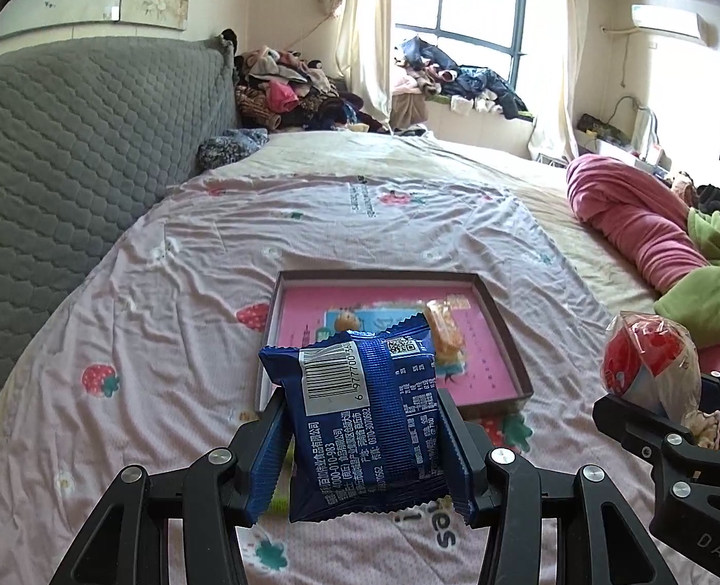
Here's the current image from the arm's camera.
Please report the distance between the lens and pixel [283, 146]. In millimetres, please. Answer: 1197 millimetres
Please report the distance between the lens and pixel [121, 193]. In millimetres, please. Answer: 610 millimetres
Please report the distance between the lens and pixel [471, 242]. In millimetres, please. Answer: 568 millimetres
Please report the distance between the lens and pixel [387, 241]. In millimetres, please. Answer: 558 millimetres
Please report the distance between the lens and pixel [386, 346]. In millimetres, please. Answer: 106 millimetres
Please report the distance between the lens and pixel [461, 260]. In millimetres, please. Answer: 524 millimetres
